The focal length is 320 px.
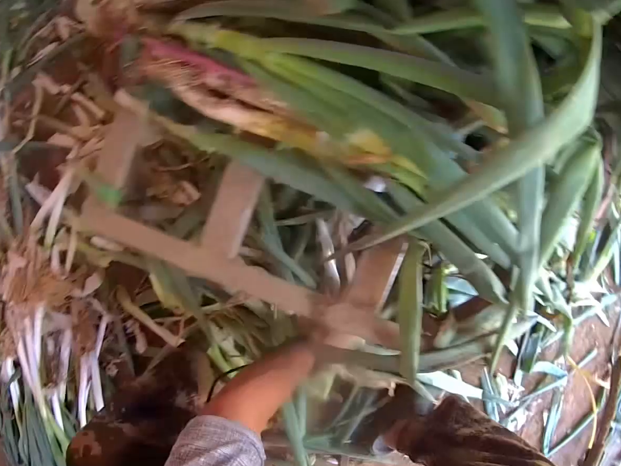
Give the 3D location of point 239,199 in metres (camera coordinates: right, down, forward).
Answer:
(-0.074, -0.035, 0.331)

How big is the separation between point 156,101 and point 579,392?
4.089 ft

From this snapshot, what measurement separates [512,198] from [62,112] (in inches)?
37.62

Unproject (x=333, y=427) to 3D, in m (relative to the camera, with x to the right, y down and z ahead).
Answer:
(0.052, 0.446, 0.648)

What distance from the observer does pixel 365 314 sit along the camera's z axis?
337mm

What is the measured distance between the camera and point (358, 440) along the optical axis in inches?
24.62

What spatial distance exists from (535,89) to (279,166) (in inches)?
9.52

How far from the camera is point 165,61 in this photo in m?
0.290

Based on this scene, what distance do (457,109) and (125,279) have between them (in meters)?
0.740

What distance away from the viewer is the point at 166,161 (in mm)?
618

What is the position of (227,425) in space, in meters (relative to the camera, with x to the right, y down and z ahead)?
(-0.081, 0.183, 0.262)

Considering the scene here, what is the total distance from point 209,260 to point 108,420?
22.1 cm

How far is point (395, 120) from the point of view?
247mm

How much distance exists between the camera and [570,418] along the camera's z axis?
64.1 centimetres

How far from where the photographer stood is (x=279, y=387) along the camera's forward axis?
1.217 ft

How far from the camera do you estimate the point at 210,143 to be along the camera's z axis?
33.1 centimetres

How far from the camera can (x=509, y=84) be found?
151 millimetres
